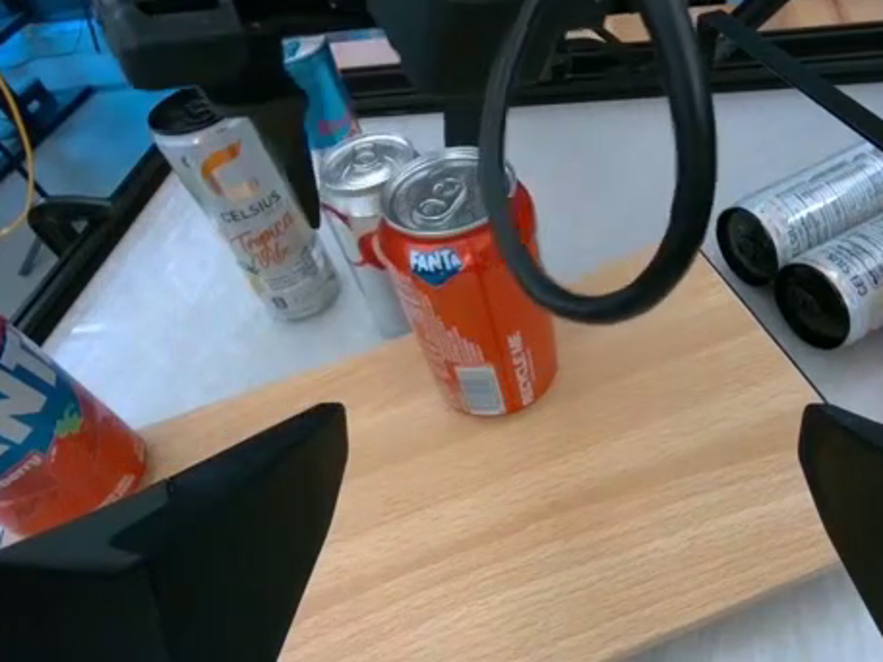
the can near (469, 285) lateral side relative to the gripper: Left.
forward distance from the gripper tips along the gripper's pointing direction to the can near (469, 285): 138 mm.
